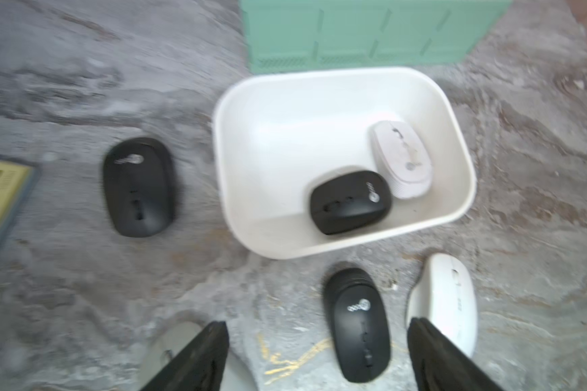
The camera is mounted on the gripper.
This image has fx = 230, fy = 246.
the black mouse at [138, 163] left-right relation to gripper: left
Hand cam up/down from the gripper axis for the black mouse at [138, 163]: up
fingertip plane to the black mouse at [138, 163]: 144 mm
